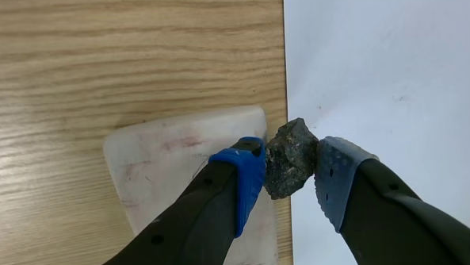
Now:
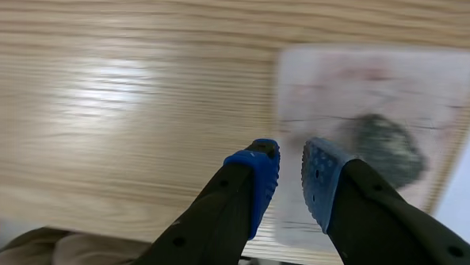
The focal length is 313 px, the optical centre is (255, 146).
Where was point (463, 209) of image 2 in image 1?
[316, 223]
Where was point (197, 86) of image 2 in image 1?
[36, 185]
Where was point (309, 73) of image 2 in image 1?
[134, 153]
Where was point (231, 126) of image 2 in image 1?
[85, 213]
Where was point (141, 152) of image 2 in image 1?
out of view
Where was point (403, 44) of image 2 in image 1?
[212, 109]
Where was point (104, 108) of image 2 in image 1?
out of view
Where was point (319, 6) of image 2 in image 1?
[129, 94]
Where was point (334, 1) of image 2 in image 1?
[142, 87]
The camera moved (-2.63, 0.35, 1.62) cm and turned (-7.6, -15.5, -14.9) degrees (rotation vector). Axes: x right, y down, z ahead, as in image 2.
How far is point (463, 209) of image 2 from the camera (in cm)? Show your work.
In image 1: (316, 223)
Lens distortion: small
With the camera's turn undone = (316, 223) rotated by (7.6, 15.5, 14.9) degrees = (388, 210)
Disparity in x = 388 - 463 = -75 px
Pixels from centre = 388 - 255 = 133 px
Depth = (focal length · move right - pixels from centre · move ahead) / disparity = (313 · (-2.63) - 133 · 1.62) / (-75) = (-823.19 - 215.46) / (-75) = -1038.65 / (-75) = 13.8 cm
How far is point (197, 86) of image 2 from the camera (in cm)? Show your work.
In image 1: (36, 185)
Lens distortion: small
With the camera's turn undone = (36, 185) rotated by (7.6, 15.5, 14.9) degrees = (146, 101)
Disparity in x = 146 - 197 = -51 px
Pixels from centre = 146 - 255 = -109 px
Depth = (focal length · move right - pixels from centre · move ahead) / disparity = (313 · (-2.63) - (-109) · 1.62) / (-51) = (-823.19 - (-176.58)) / (-51) = -646.61 / (-51) = 12.7 cm
